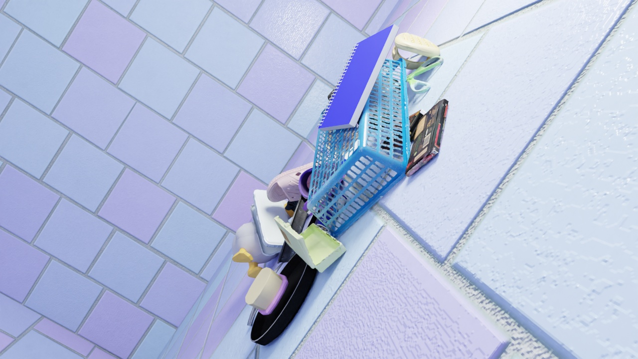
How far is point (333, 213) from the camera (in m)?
1.02
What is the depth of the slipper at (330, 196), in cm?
114.2
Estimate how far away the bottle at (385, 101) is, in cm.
112.4
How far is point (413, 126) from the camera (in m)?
0.91
